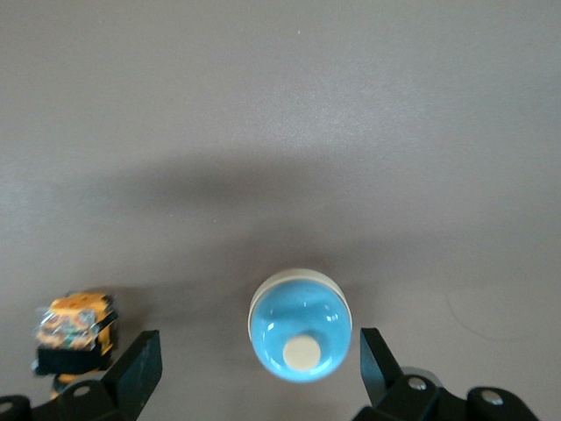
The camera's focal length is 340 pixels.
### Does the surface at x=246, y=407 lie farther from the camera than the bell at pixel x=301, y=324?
Yes.

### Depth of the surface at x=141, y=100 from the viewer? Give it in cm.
20

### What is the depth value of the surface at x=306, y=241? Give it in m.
0.21

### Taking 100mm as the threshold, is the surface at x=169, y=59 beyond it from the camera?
Yes.

